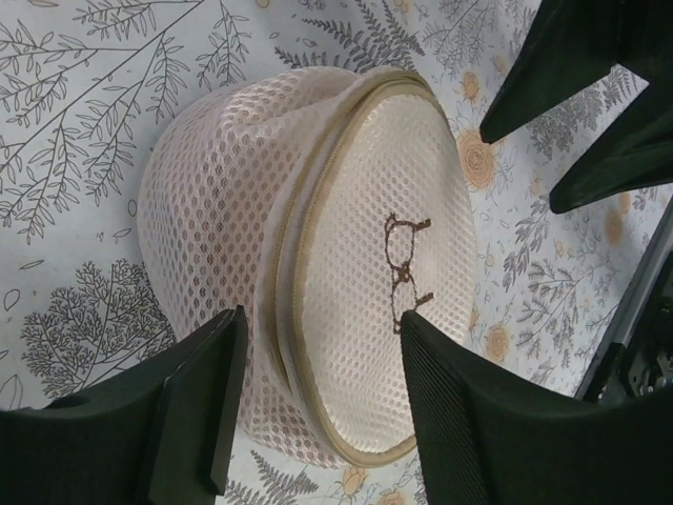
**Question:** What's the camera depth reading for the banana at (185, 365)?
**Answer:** The camera can't see the banana from here.

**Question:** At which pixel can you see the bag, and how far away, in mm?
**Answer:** (227, 210), 158mm

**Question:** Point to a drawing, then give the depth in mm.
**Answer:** (401, 276), 207mm

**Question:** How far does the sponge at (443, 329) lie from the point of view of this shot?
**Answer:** I can't tell, because I don't see any sponge.

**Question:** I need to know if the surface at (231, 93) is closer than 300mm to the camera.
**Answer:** yes

